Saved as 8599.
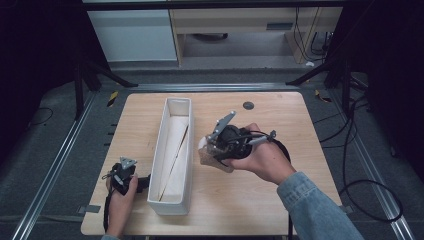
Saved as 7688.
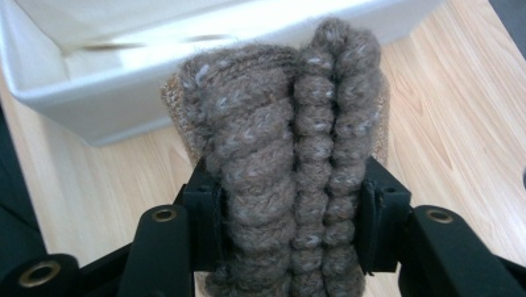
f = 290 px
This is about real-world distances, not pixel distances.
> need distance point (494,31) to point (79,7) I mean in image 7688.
about 0.492 meters
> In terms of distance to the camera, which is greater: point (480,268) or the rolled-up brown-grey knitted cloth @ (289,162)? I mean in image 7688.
the rolled-up brown-grey knitted cloth @ (289,162)
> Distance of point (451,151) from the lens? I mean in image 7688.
about 0.335 meters
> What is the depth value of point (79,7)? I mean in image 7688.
about 0.239 meters
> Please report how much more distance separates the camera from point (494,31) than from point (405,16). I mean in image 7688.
about 0.094 meters
